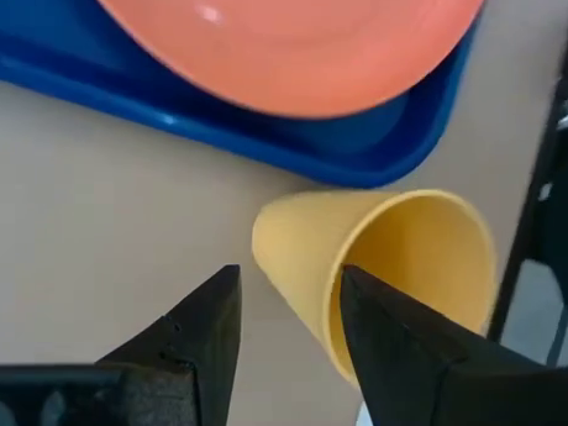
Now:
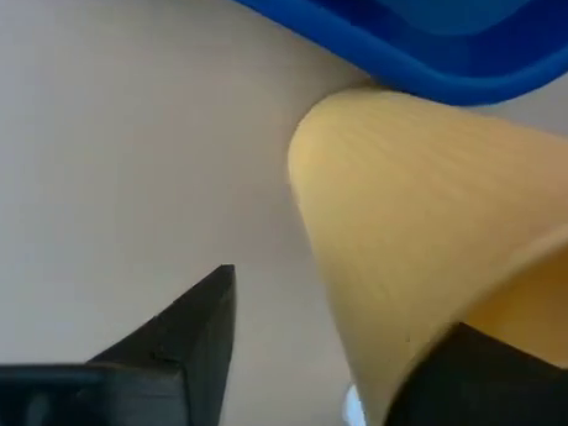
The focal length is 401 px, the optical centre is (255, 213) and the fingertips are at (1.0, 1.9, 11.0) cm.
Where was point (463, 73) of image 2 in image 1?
[365, 169]
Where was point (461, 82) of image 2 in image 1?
[365, 174]
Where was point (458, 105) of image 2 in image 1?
[368, 187]
